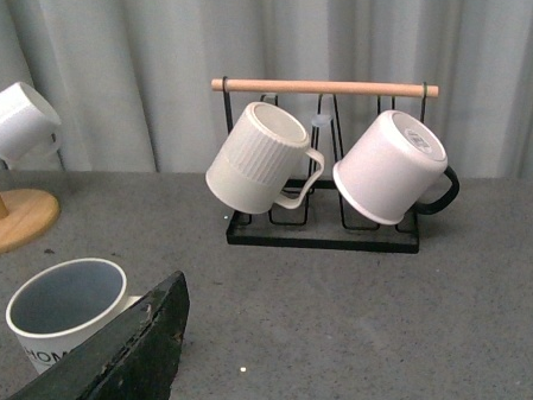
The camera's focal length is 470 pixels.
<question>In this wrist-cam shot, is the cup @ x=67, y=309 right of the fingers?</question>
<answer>no</answer>
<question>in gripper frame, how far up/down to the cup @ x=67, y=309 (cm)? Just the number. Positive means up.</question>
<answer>-21.3</answer>
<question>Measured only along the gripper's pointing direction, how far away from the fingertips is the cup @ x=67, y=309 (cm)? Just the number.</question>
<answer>19.9</answer>
